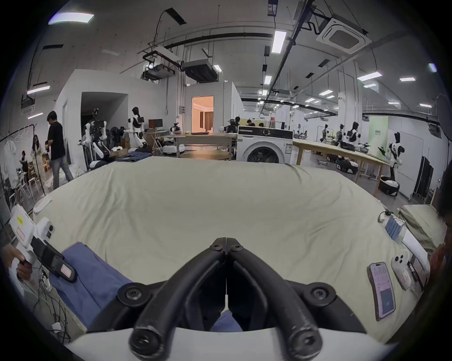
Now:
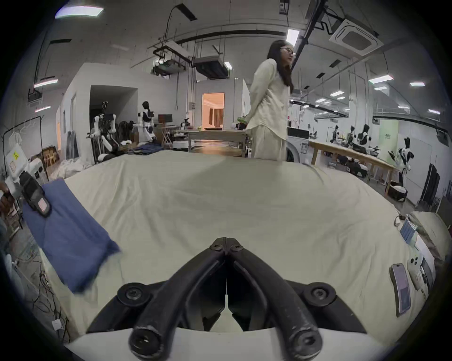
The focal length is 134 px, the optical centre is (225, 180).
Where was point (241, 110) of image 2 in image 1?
[231, 113]
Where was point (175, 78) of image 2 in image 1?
[165, 82]
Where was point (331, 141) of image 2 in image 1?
[321, 140]
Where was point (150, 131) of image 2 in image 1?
[141, 137]
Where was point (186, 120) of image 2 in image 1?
[176, 124]
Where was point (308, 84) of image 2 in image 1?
[298, 85]
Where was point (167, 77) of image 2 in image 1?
[157, 82]
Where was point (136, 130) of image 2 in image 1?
[126, 136]
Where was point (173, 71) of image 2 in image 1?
[163, 75]
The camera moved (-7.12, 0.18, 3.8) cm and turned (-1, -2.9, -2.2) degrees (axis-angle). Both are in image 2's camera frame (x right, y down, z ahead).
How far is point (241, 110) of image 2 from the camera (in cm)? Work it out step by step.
In image 1: (231, 113)
Lens distortion: too large to triangulate
Depth by eye ≈ 574.7 cm
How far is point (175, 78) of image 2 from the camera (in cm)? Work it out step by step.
In image 1: (165, 82)
Lens distortion: too large to triangulate
Depth by eye ≈ 480.7 cm
